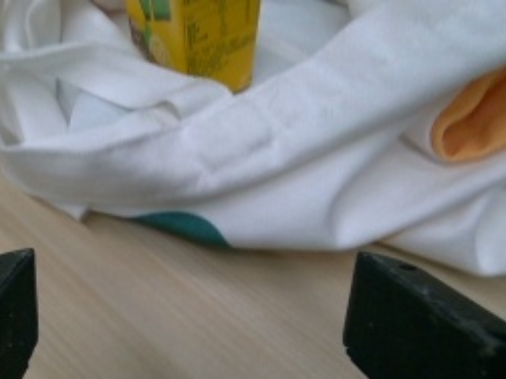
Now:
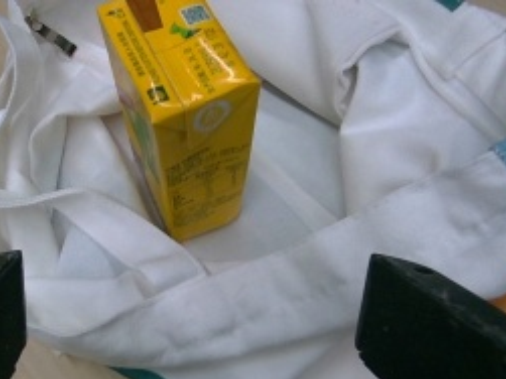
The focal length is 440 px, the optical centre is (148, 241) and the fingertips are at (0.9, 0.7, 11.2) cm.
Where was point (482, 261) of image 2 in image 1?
out of view
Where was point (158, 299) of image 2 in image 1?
[184, 124]
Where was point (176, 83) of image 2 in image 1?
out of view
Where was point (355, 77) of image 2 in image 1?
out of view
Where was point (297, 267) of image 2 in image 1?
[330, 64]
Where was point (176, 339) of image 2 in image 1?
[210, 160]
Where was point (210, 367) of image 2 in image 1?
[249, 192]
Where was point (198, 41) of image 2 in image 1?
out of view
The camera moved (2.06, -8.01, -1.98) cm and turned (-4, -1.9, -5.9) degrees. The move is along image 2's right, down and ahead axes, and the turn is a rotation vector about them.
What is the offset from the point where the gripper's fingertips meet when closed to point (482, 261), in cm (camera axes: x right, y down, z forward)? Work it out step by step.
Match in image 1: out of view, so can't triangulate
Depth ≈ 14.9 cm
Right of the camera ≈ 11.5 cm
Down from the camera ≈ 0.7 cm
From the fingertips = (right, down, depth) - fingertips = (11.5, 0.7, 14.9) - (0.9, 0.7, 11.2) = (10.6, 0.0, 3.7) cm
Would closing now pinch that exact spot? no
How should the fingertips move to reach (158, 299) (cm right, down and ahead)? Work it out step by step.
Match in image 1: (184, 124)
Lens distortion: small
Without the rotation = (184, 124) rotated by (4, 1.9, 5.9) degrees = (213, 95)
Disparity in y = 95 - 299 = -204 px
Pixels from centre = 95 - 241 = -146 px
Depth = (focal length * move down - pixels from centre * move ahead) / disparity = (440 * (-8.01) - (-146) * (-1.98)) / (-204) = (-3524.4 - 289.08) / (-204) = -3813.48 / (-204) = 18.7 cm
Right of the camera = (x - centre x) * depth / focal length = (158 - 148) * 18.7 / 440 = 0.4 cm
Down from the camera = (y - centre y) * depth / focal length = (299 - 241) * 18.7 / 440 = 2.5 cm
From the fingertips = (right, down, depth) - fingertips = (0.4, 2.5, 18.7) - (0.9, 0.7, 11.2) = (-0.5, 1.8, 7.5) cm
Would closing now pinch that exact spot? no
